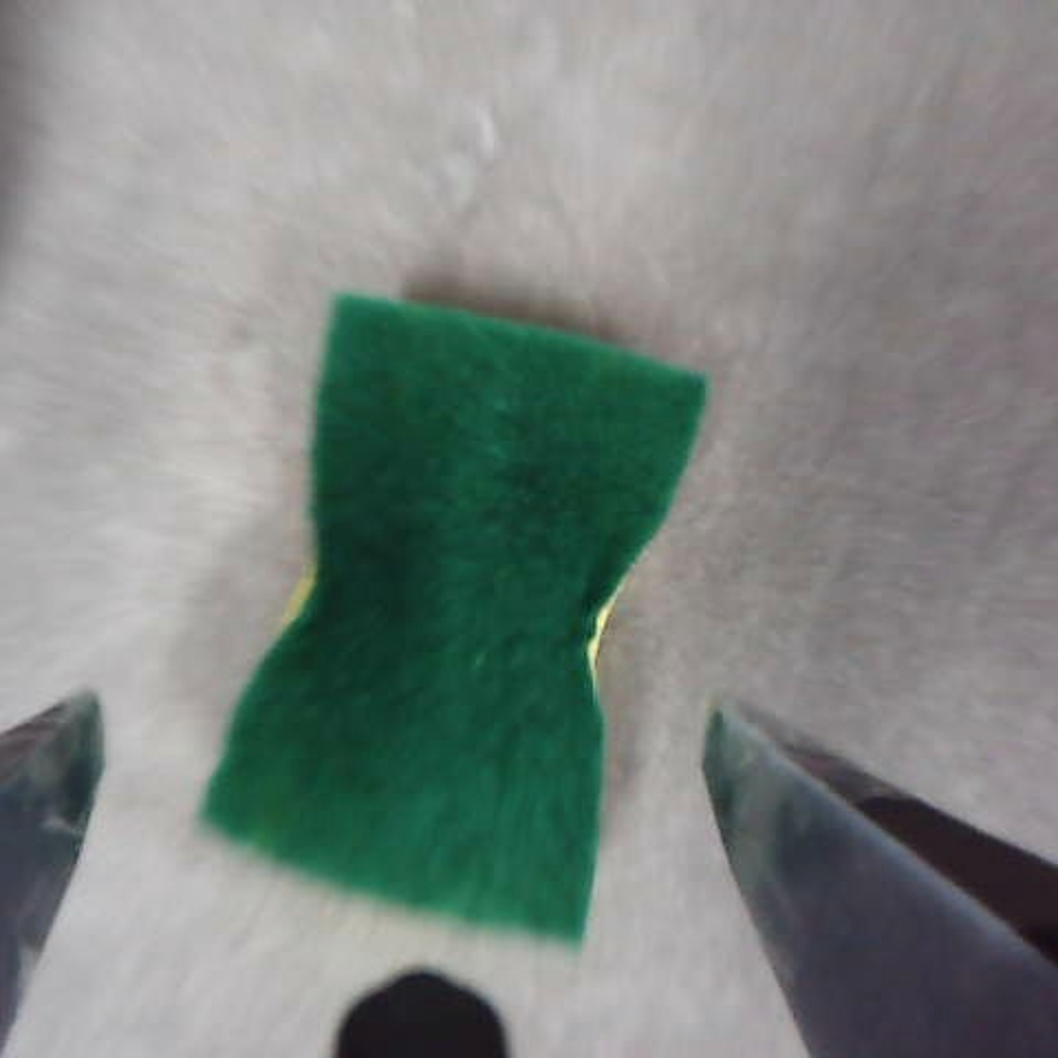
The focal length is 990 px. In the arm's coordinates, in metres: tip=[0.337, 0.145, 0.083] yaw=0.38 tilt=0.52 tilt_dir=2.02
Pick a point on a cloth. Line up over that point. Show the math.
Cloth: at (468, 609)
Where the gripper would land: (410, 709)
Offset right in the picture ~ 0.009 m
Offset up in the picture ~ 0.017 m
Picture right, in the arm's axes = (cos(yaw), sin(yaw)) = (cos(0.38), sin(0.38)) = (0.929, 0.371)
Picture up, in the arm's axes = (-sin(yaw), cos(yaw)) = (-0.371, 0.929)
Move = offset right * picture right + offset up * picture up = 0.009 * (0.929, 0.371) + 0.017 * (-0.371, 0.929) = (0.002, 0.019) m
Goal = tip + move = (0.337, 0.145) + (0.002, 0.019) = (0.339, 0.164) m
Length of the move = sqrt(0.002**2 + 0.019**2) = 0.019 m
Already lined up (within 0.02 m)? 0.019 < 0.02, so yes
